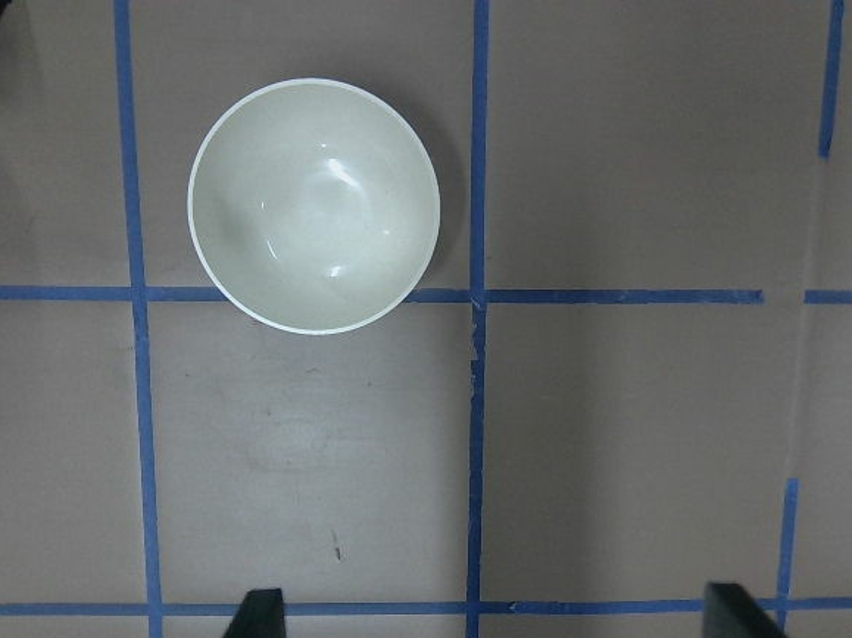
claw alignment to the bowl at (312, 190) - Left: 0.101 meters / up: 0.136 meters.
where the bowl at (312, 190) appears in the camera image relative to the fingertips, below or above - Above.
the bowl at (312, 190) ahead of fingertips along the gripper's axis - 0.330 meters.
